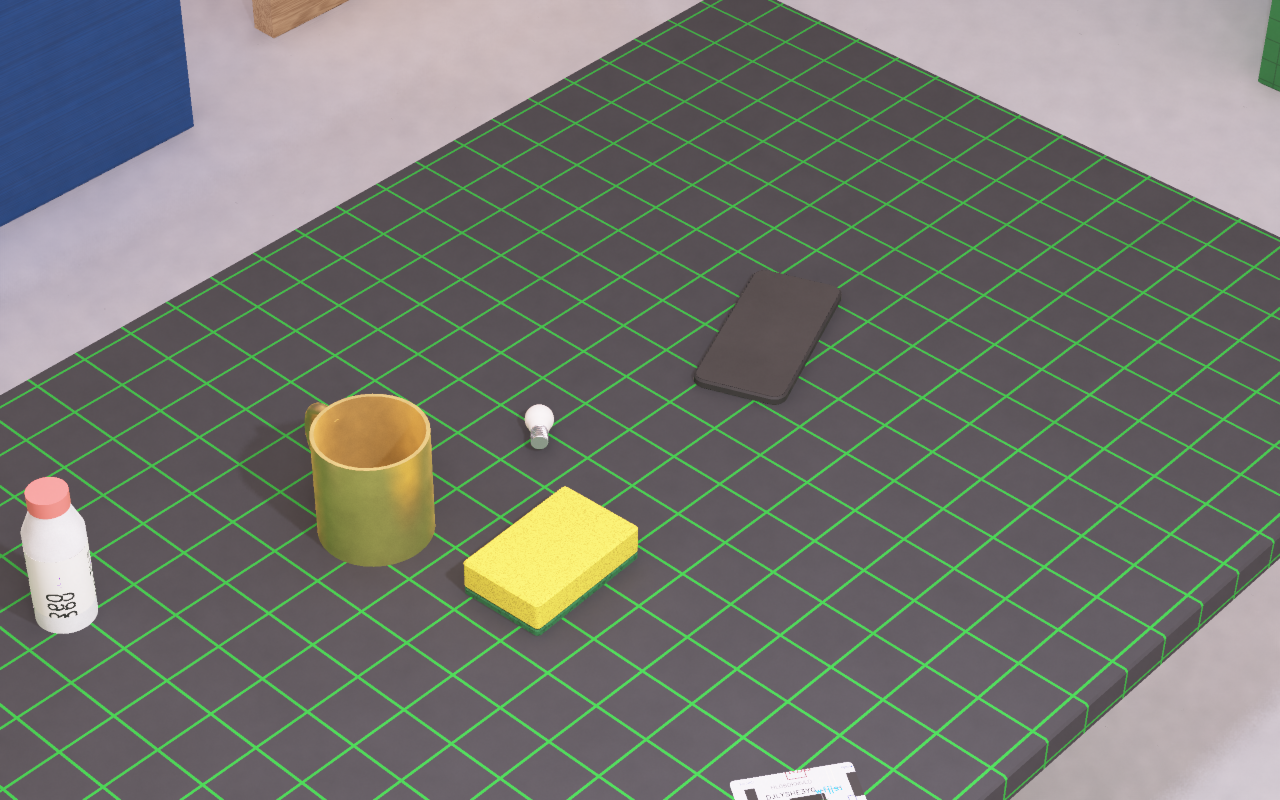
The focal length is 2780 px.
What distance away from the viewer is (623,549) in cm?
202.1

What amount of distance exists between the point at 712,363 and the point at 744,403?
0.05 m

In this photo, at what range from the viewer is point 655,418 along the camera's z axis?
85.48 inches

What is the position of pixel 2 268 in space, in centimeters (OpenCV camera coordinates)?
(-79.7, -16.4, 347.3)

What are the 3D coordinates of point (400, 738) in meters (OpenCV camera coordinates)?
(-0.164, 0.232, 1.901)

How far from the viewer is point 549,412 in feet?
7.04

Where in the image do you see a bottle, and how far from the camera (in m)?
(57, 558), 1.933 m

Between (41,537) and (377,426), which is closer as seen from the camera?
(41,537)

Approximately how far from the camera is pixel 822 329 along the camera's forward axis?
7.384ft

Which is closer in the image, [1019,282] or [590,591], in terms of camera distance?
[590,591]

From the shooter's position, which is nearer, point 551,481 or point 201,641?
point 201,641

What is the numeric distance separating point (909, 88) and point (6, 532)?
37.23 inches

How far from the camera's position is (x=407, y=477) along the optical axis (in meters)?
2.00

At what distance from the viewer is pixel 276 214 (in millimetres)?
3569

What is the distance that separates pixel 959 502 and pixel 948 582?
3.55 inches

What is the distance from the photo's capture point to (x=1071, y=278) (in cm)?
231.9

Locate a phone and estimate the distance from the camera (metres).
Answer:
(768,337), 2.239 metres

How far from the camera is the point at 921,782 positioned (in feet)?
6.14

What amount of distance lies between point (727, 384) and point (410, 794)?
1.593ft
